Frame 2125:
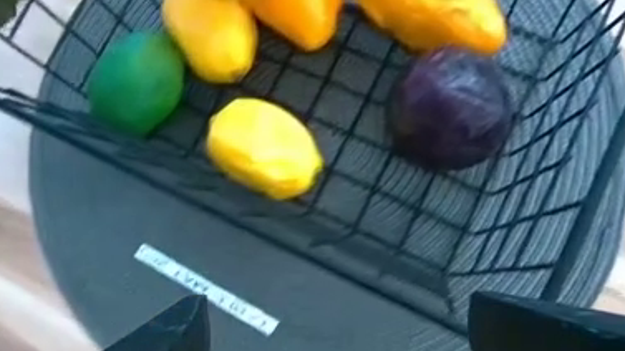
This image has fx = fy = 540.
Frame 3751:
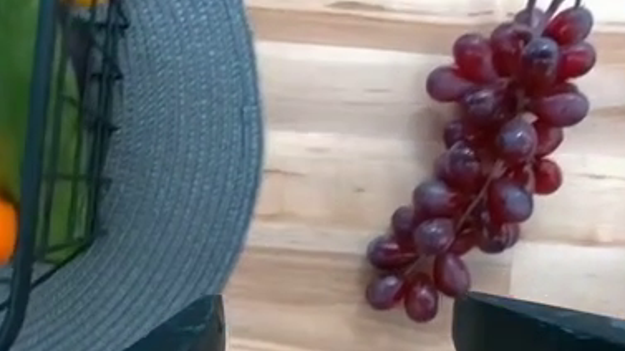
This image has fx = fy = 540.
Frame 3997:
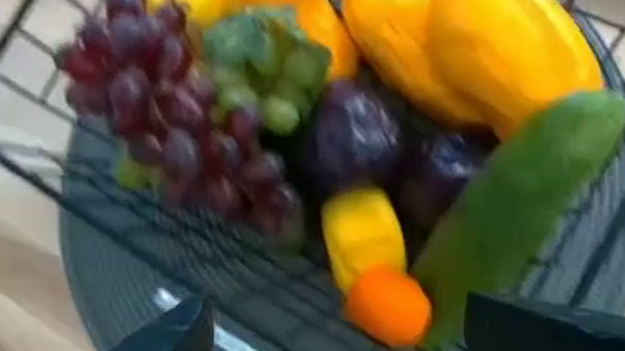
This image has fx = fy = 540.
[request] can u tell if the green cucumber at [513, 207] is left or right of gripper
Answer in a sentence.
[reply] In the photo, the green cucumber at [513, 207] is found to the right of the gripper.
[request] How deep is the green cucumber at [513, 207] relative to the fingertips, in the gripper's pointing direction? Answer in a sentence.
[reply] The remaining forward travel before the fingers are even with the green cucumber at [513, 207] is 11.5 centimetres.
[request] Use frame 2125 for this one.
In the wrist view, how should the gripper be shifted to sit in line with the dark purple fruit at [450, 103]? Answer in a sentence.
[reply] Getting the TCP in line with the dark purple fruit at [450, 103] takes 6.7 centimetres right and 1.8 centimetres up.
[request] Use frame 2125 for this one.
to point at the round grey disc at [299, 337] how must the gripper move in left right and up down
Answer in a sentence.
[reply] Getting the TCP in line with the round grey disc at [299, 337] takes 0.7 centimetres left and 11.6 centimetres down.
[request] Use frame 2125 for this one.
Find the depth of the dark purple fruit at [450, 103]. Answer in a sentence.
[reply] The distance between the lens and the dark purple fruit at [450, 103] is 26.7 centimetres.
